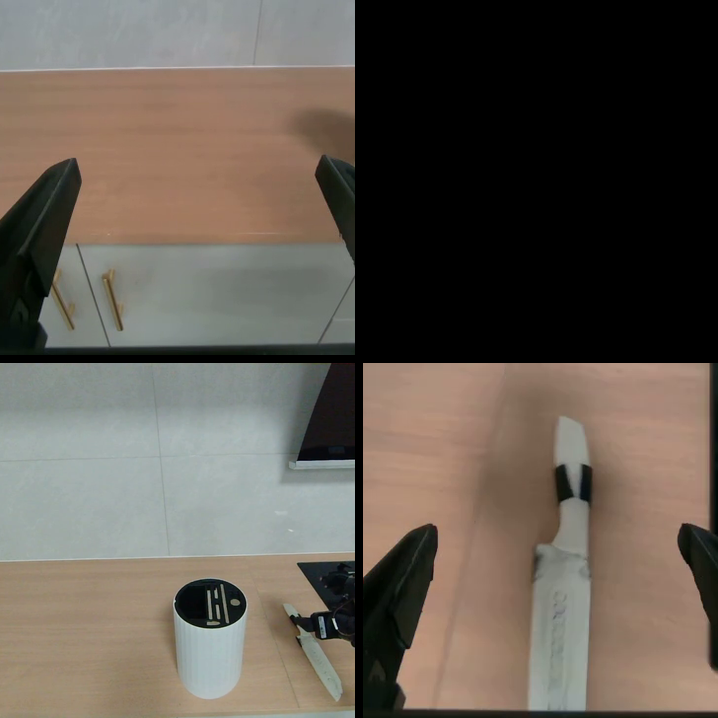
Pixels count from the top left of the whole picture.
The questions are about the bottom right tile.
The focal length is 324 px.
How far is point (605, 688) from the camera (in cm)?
22.6
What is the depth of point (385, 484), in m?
0.282
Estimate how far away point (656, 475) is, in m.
0.273
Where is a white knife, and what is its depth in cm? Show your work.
Position in the image: (562, 629)
Endpoints: (535, 563), (587, 565)
Span in the image = sqrt((587 - 535)^2 + (565 - 563)^2) = 52 px
Physical span ≈ 4.0 cm
Depth = focal length * physical span / span in the image = 324 * 4.0 / 52 = 24.9 cm
